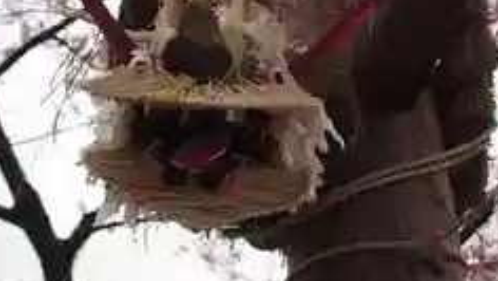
Prompt: Okay, the straw rope at pixel x=368, y=186 versus the tree branch at pixel x=43, y=39: which one's closer to the camera?
Response: Of the straw rope at pixel x=368, y=186 and the tree branch at pixel x=43, y=39, nearest the camera position is the straw rope.

Prompt: distance from camera to pixel x=233, y=98?
Response: In this image, the depth of pixel x=233, y=98 is roughly 2.20 m.

Prompt: Estimate the camera's range to pixel x=176, y=41.
Response: The distance between the lens and pixel x=176, y=41 is 2.26 m.

Prompt: How far away from the viewer does pixel x=125, y=49 sit?
Response: The depth of pixel x=125, y=49 is 2.26 m.

Prompt: Report the depth value at pixel x=159, y=201.
Response: Pixel x=159, y=201 lies at roughly 2.23 m from the camera.

Prompt: Measure the straw rope at pixel x=368, y=186 to the tree branch at pixel x=43, y=39, straight line.
Response: Going straight from the straw rope at pixel x=368, y=186 to the tree branch at pixel x=43, y=39 covers 1.99 m.

